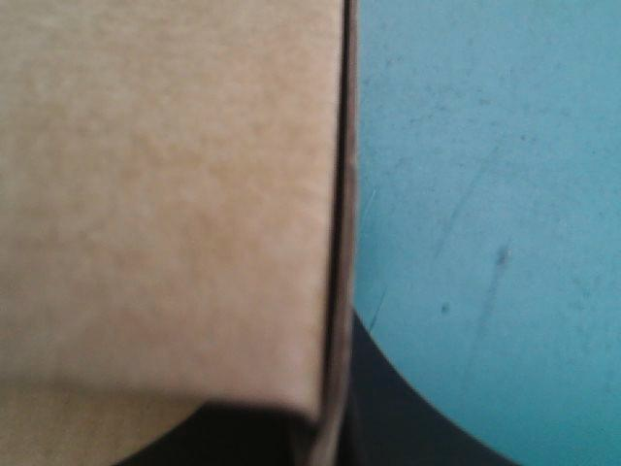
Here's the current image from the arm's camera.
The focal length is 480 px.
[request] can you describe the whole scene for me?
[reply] it's a blurry close-up with a tan, cardboard-like panel taking up the left side, its edge running down near the middle. to the right is a blue surface with some dark scuffs and specks. there's a dark area at the bottom, near the panel's lower corner.
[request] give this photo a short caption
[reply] close-up of brown cardboard against blue
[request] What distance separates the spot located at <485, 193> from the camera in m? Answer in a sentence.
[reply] The camera is 0.238 m from the spot located at <485, 193>.
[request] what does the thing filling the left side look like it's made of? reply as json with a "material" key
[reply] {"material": "cardboard"}
